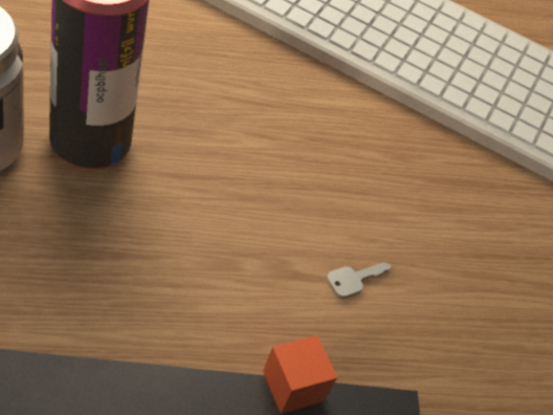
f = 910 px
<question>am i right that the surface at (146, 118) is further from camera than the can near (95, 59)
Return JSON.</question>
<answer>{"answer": true}</answer>
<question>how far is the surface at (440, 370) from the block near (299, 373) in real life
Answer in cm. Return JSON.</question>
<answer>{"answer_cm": 10.2}</answer>
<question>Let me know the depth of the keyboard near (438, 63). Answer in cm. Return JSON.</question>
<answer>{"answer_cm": 69.8}</answer>
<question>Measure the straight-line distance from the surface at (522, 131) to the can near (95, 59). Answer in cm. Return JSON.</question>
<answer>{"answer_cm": 32.5}</answer>
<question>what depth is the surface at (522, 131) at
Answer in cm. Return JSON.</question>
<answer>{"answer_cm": 66.9}</answer>
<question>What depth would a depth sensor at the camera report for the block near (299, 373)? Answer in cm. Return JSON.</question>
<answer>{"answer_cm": 49.0}</answer>
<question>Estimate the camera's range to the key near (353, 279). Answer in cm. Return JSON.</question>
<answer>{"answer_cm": 56.8}</answer>
